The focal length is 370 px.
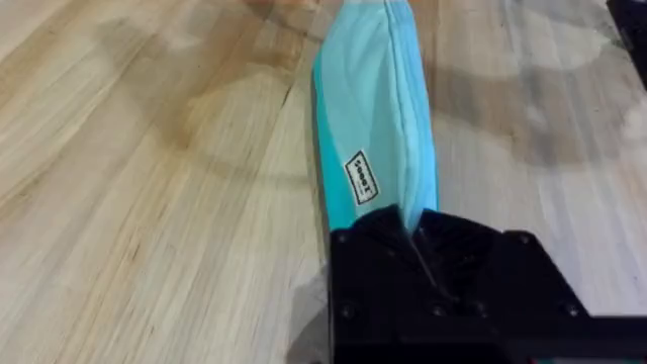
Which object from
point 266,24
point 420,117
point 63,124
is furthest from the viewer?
point 266,24

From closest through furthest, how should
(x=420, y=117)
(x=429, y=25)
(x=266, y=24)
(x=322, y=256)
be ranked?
(x=420, y=117)
(x=322, y=256)
(x=266, y=24)
(x=429, y=25)

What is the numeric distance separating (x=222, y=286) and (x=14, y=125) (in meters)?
0.199

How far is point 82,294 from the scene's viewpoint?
214 millimetres

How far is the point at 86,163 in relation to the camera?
0.855 feet

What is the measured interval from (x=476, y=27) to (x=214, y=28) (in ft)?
0.976

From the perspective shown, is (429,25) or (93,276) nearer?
(93,276)

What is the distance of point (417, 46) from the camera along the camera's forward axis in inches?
8.91

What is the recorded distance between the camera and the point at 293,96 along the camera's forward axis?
326 millimetres

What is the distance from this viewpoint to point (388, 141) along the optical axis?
21.5cm

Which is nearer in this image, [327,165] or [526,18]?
[327,165]

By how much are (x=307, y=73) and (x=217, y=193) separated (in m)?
0.151

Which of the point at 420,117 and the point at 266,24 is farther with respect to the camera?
the point at 266,24

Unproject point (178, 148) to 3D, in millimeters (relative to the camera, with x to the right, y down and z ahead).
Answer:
(-108, -29, 279)

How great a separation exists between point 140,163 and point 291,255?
0.426 feet

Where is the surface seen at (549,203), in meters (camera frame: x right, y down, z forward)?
(0.189, 0.015, 0.303)

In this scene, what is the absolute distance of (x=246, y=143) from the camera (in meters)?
0.291

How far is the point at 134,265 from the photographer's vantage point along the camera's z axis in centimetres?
22.7

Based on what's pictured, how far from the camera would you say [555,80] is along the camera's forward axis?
39.9 cm

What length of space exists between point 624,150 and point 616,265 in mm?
137

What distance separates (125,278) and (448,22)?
41.7 cm

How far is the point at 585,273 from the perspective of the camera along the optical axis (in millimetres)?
272

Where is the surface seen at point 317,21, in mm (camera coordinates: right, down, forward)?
(-3, -175, 392)
